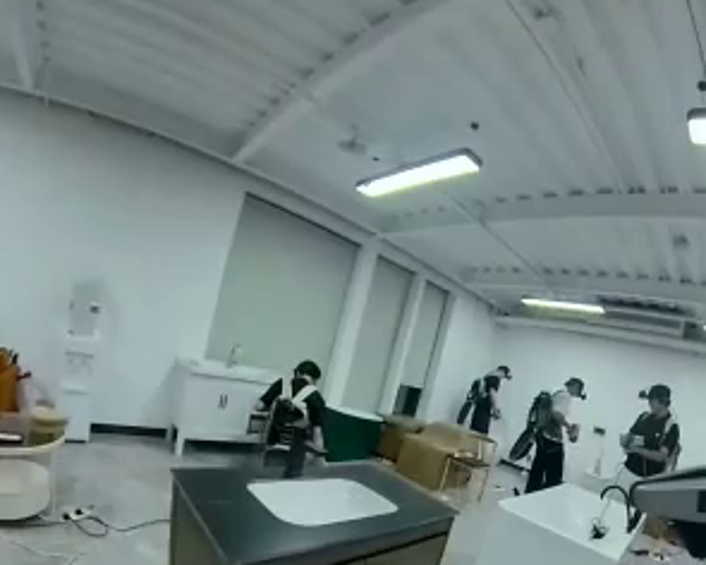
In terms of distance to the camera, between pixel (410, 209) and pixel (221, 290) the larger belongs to pixel (410, 209).
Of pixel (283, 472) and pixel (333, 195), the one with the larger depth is pixel (333, 195).
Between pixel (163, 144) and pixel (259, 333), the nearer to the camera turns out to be pixel (163, 144).
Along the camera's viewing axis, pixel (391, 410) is 4.79 m out.
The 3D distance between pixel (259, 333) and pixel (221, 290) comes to 0.60 m.
